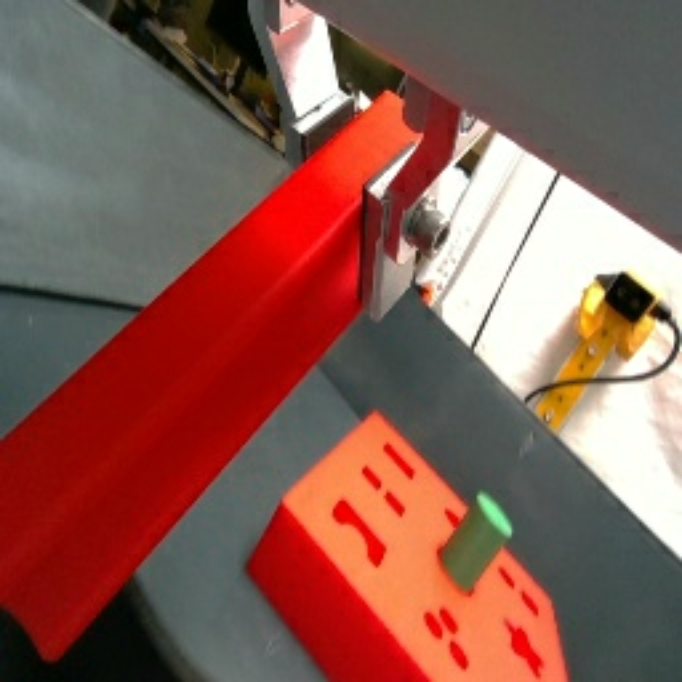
### depth from camera for the point at x=619, y=305
49.3 cm

### Camera distance of the point at x=334, y=273?
12.4 cm

### Am I right that the point at x=656, y=337 is closer to the camera than the point at x=78, y=355, or not?
no

### Estimate the camera's range to the point at x=598, y=313.
51.5 cm

### the point at x=227, y=278 or the point at x=406, y=491 nearer to camera
the point at x=227, y=278

### Tell me how far it is between the point at x=78, y=355 and the point at x=598, y=313.
56.3 cm

